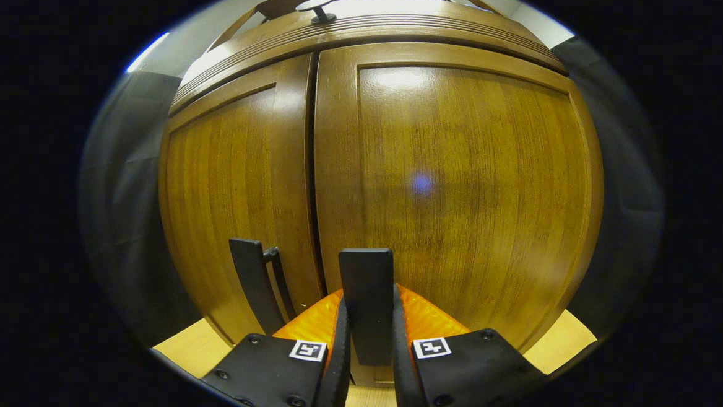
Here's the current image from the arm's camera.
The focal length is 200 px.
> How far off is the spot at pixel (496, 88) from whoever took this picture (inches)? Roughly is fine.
Approximately 4 in
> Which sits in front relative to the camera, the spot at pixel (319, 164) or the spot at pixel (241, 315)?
The spot at pixel (319, 164)
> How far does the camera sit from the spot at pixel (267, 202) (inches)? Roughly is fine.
Approximately 6 in
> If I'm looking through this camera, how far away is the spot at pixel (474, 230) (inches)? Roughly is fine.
Approximately 5 in
